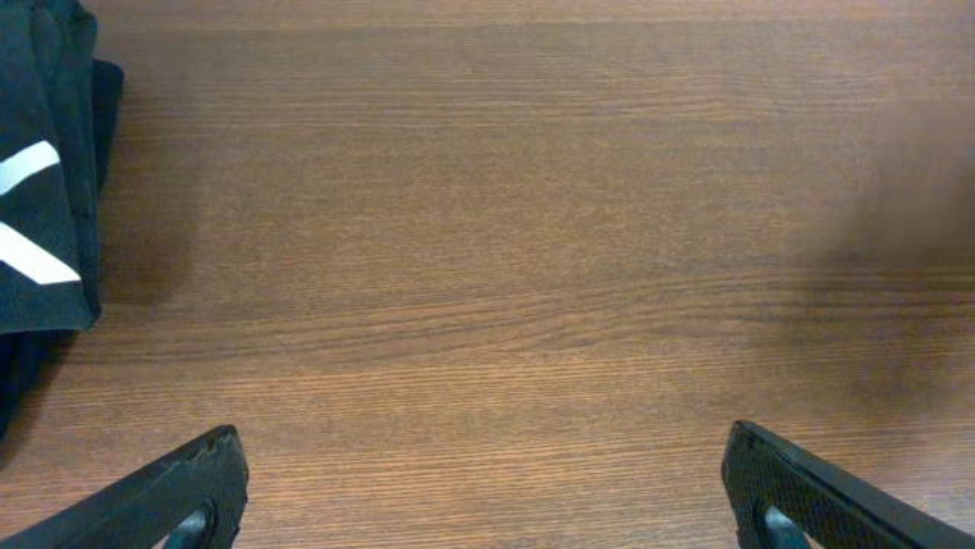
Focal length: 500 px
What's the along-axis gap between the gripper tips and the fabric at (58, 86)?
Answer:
about 0.235 meters
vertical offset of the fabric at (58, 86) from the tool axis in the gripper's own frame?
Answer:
0.045 meters up
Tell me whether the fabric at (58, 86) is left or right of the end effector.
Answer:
left
